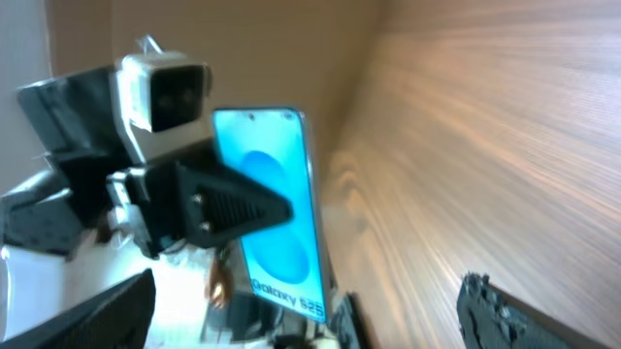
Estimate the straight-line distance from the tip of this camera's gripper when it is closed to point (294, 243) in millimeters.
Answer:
92

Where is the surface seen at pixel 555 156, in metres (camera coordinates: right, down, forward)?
(0.219, -0.015, 0.276)

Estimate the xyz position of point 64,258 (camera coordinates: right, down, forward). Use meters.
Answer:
(-0.213, 0.075, 0.273)

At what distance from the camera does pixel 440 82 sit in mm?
463

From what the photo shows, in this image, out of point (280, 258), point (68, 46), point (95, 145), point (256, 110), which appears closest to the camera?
point (256, 110)

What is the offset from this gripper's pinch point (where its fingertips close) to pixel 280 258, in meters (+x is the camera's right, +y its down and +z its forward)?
(-0.016, 0.019, 0.103)

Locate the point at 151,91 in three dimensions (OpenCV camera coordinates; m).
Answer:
(-0.090, -0.048, 0.182)

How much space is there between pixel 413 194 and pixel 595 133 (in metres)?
0.243

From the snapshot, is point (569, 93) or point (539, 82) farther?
point (539, 82)

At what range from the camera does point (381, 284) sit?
50.8 centimetres

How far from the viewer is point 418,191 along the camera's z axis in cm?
46.3

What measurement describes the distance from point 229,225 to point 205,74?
0.102 meters

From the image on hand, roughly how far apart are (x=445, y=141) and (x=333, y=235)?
41.0 centimetres

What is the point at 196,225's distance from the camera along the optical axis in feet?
0.667

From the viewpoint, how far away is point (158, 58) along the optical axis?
185 mm

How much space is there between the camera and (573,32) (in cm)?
28.5

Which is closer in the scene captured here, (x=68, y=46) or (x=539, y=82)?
(x=539, y=82)

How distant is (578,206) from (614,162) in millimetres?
40

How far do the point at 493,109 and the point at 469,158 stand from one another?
6.2 cm

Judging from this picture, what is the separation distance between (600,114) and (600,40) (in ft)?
0.222

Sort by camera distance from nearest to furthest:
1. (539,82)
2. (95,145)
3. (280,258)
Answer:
(280,258)
(95,145)
(539,82)

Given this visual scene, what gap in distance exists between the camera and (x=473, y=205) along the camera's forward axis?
35.6 cm

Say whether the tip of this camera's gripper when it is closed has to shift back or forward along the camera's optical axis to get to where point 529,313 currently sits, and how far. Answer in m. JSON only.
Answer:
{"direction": "back", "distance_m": 0.026}

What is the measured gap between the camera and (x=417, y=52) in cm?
54.4

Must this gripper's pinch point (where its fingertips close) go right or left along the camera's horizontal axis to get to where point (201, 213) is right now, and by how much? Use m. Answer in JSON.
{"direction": "left", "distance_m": 0.066}

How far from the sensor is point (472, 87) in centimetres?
39.5

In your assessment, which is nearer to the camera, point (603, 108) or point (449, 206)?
point (603, 108)
